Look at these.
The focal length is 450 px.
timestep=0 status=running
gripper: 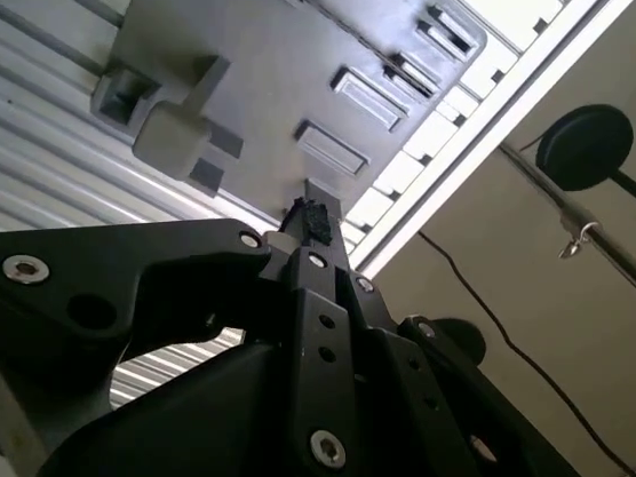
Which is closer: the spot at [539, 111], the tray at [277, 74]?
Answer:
the tray at [277, 74]
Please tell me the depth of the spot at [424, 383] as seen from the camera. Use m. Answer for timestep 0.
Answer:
0.087 meters
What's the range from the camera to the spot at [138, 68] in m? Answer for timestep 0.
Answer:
0.319 meters
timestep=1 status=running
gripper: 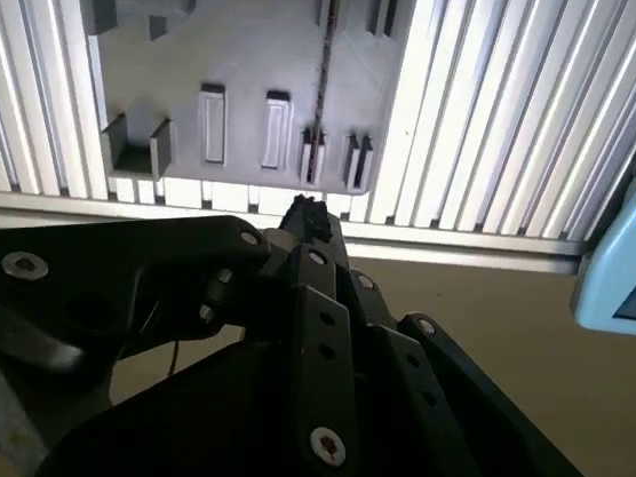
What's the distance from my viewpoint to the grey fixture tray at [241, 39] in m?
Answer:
0.306 meters
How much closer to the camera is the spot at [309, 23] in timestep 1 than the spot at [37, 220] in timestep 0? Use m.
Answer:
0.085 meters
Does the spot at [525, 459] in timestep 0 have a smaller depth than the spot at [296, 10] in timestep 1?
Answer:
yes
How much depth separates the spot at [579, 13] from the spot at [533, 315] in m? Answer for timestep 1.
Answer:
1.076 meters
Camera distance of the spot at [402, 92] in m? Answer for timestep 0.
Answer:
0.333 meters
